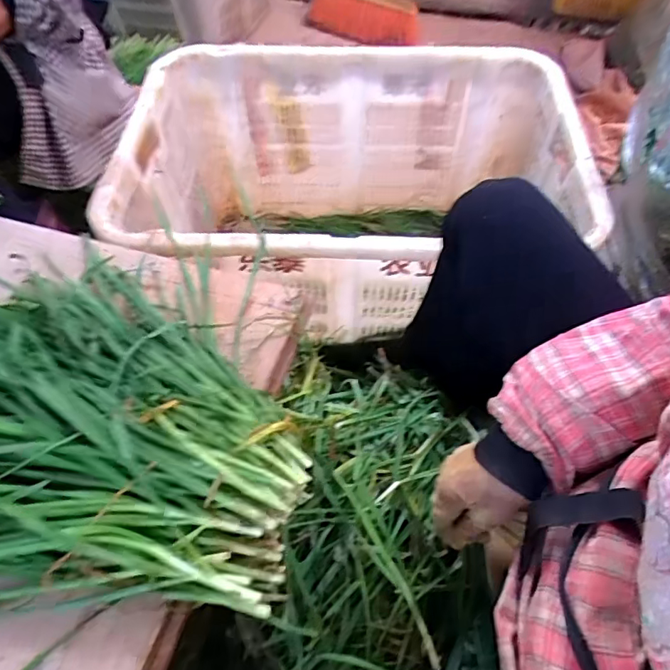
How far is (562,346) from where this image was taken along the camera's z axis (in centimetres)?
44.0

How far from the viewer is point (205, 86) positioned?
2.911 ft

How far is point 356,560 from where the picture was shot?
510mm

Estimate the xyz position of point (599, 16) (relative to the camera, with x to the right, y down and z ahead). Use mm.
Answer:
(819, -989, 1591)

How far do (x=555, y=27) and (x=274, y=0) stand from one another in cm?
97.3

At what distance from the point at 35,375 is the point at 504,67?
0.811m

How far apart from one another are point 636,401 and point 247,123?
833mm

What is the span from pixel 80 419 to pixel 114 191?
0.427 m

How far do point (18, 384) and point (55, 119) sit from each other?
1.990 ft

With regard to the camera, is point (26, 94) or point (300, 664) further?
point (26, 94)

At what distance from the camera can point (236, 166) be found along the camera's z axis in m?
1.054

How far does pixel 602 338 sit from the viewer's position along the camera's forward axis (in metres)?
0.428

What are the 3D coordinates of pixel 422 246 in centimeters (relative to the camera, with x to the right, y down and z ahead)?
(10.6, -10.7, 62.0)

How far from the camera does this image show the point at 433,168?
1.041 m

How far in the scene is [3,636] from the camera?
1.232 ft

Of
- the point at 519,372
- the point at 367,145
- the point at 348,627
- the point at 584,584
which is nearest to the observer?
the point at 584,584

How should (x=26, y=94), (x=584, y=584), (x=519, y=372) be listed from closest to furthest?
(x=584, y=584), (x=519, y=372), (x=26, y=94)

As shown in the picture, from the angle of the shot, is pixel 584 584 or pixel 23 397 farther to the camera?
pixel 23 397

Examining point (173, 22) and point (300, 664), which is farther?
point (173, 22)

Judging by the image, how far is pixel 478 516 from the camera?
1.443 feet

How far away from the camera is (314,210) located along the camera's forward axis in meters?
1.124

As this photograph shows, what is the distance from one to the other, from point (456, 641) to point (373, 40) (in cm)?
175.5

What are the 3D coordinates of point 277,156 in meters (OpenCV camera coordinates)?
(-0.115, -0.358, 1.032)
